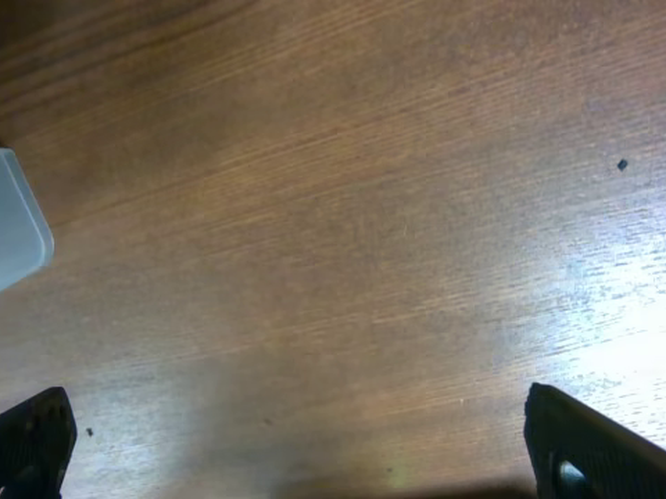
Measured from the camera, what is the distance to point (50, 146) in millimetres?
250

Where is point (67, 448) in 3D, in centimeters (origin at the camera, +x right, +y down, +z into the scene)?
(-5.6, 4.2, 9.0)

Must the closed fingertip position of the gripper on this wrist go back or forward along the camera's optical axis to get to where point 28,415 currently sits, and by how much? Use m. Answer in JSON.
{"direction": "back", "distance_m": 0.018}

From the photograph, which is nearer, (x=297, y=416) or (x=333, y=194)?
(x=333, y=194)

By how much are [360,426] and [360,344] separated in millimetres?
55

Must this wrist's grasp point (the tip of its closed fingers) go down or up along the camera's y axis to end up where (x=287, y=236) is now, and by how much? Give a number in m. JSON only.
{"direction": "up", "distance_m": 0.042}

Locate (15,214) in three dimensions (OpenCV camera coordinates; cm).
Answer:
(-19.9, -2.2, 26.2)

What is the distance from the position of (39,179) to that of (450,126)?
0.781ft

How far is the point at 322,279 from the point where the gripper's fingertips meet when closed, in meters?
0.163

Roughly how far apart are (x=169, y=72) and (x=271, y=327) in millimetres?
154

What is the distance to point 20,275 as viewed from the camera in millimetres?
273

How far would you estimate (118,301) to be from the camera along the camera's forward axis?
27.2 centimetres

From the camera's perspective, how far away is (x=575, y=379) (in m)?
0.258

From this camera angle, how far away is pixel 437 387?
0.875 feet

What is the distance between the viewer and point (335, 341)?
0.871 ft

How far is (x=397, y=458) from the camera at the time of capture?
28.2 cm

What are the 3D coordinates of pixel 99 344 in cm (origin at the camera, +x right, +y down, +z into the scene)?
(-15.4, 6.3, 28.2)

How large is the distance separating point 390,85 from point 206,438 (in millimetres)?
245

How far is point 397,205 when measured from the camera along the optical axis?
0.242 m

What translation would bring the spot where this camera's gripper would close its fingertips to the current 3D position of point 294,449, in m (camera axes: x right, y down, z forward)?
(-0.015, 0.094, 0.193)

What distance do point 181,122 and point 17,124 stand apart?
0.104 meters

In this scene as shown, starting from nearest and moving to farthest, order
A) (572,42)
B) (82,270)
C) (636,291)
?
1. (572,42)
2. (636,291)
3. (82,270)

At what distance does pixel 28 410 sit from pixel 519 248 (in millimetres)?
226

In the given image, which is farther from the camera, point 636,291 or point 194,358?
point 194,358

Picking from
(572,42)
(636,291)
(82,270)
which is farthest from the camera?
(82,270)

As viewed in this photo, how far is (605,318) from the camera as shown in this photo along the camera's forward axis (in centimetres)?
24.8

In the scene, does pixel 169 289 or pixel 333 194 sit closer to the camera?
pixel 333 194
